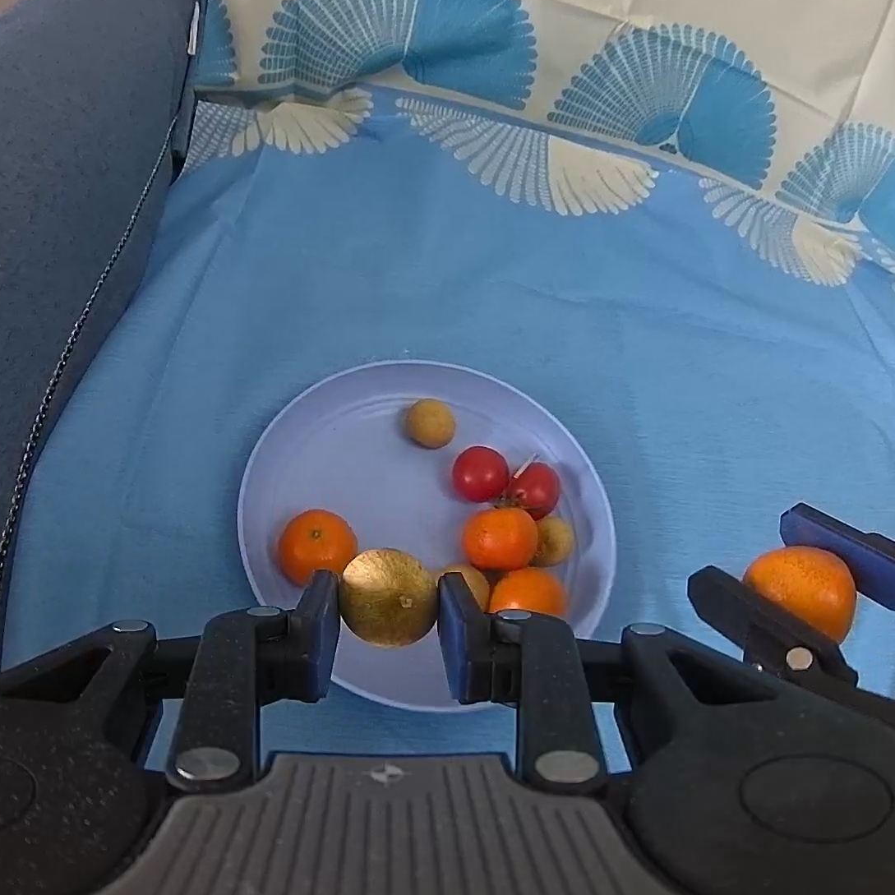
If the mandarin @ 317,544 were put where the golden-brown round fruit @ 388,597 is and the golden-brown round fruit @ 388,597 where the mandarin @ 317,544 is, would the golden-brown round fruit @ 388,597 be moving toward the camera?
No.

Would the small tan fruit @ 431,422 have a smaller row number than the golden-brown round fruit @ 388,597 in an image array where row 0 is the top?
Yes.

